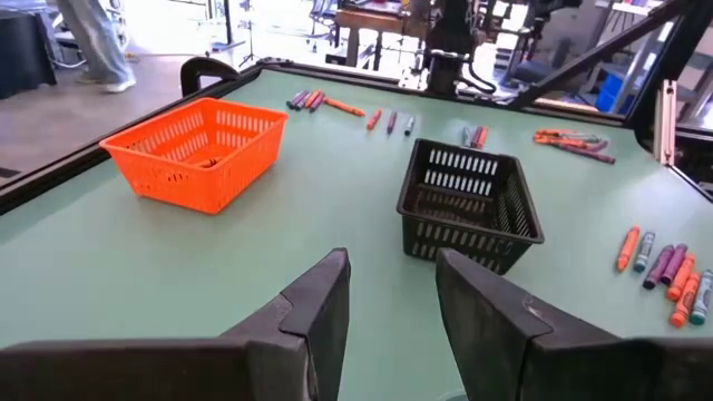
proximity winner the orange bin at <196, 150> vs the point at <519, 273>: The point at <519, 273>
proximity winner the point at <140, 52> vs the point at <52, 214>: The point at <52, 214>
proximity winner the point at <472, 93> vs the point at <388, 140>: The point at <388, 140>
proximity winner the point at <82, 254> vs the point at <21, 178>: The point at <82, 254>
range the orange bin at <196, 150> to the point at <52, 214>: 159 millimeters
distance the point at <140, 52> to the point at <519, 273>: 3921 millimeters
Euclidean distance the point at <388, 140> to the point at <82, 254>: 421 millimeters
